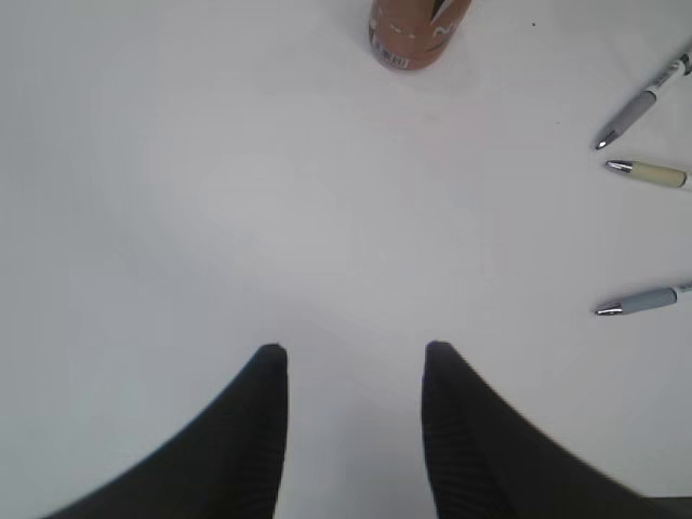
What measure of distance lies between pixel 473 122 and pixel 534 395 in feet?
0.64

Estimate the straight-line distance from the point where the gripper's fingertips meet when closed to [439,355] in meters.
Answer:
0.02

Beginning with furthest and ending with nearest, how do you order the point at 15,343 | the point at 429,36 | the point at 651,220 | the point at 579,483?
the point at 651,220 → the point at 15,343 → the point at 429,36 → the point at 579,483

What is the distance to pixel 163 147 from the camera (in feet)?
1.21

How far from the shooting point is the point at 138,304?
1.178 feet

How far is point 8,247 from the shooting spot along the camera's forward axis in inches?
14.07

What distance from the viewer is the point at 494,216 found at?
1.237ft

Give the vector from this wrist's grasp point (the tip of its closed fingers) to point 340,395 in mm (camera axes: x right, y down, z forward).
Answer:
(-6, 73, 241)

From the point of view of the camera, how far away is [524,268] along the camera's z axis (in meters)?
0.38

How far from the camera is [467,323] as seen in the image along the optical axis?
1.215 feet

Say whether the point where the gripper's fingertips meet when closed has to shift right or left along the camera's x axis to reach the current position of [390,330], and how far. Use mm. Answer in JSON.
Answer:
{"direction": "right", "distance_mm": 29}

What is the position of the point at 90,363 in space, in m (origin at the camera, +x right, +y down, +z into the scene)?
(-0.169, 0.081, 0.354)

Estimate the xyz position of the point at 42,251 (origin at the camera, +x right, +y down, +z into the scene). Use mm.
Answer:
(-202, 7, 358)

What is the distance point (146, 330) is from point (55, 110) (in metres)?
0.16

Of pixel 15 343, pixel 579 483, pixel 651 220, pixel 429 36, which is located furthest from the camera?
pixel 651 220

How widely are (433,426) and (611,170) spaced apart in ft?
1.10

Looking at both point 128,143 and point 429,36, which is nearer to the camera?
point 429,36

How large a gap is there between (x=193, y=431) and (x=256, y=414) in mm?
10

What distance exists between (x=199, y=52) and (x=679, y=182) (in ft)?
1.15

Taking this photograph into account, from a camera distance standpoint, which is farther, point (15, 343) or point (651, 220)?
point (651, 220)

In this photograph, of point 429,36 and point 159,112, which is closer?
point 429,36

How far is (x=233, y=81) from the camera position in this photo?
1.228 feet

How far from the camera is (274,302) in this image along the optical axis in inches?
14.34

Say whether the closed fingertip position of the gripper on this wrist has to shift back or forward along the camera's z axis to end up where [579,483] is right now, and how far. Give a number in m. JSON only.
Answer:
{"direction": "back", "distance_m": 0.052}

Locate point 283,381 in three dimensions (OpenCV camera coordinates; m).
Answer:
(-0.013, 0.029, 0.112)

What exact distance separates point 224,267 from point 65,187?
119 millimetres

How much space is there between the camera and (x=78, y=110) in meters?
0.37
